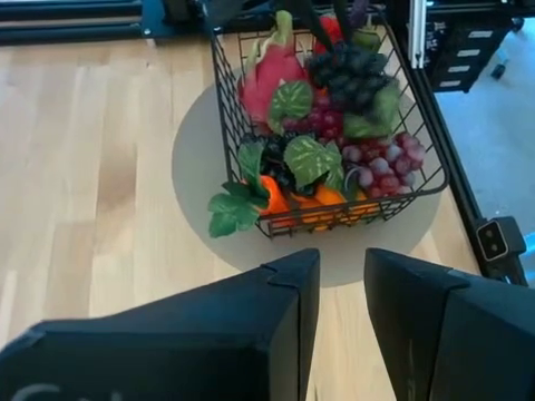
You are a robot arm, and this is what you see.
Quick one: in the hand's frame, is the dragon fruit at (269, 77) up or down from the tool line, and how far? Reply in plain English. In the end effector's frame, the vertical correction needed to align with the dragon fruit at (269, 77) is 5.1 cm up.
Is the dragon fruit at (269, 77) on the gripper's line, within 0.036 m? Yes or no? No
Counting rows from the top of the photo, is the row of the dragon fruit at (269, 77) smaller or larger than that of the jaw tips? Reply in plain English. The row number is smaller for the dragon fruit at (269, 77).
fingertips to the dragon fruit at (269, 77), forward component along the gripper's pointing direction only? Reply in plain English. Along the gripper's pointing direction, the dragon fruit at (269, 77) lies ahead of the fingertips by 38.4 cm.
